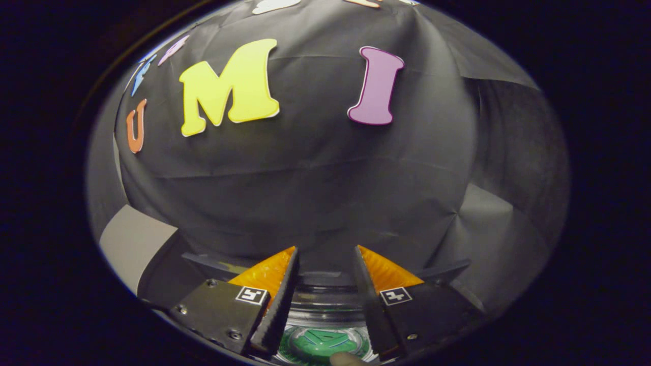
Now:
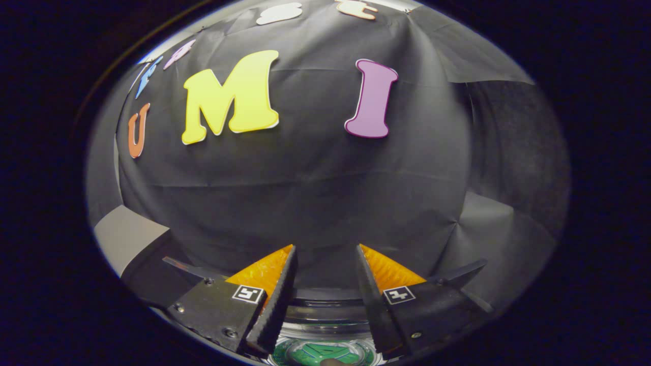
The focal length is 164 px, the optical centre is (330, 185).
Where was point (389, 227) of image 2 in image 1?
[390, 214]
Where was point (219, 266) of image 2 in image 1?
[225, 252]
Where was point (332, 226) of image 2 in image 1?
[334, 212]
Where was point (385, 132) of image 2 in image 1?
[389, 119]
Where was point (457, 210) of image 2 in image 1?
[458, 201]
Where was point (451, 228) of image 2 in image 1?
[451, 219]
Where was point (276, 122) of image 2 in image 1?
[277, 111]
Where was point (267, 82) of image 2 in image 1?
[265, 70]
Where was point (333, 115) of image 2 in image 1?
[336, 102]
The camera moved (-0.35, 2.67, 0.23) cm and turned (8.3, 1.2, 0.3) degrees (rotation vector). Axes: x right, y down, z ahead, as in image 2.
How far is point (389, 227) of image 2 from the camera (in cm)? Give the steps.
Match in image 1: (390, 214)
Lens distortion: too large to triangulate
Estimated depth ~ 57.3 cm
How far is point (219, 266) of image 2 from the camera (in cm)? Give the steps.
Match in image 1: (225, 252)
Lens distortion: too large to triangulate
Estimated depth ~ 63.1 cm
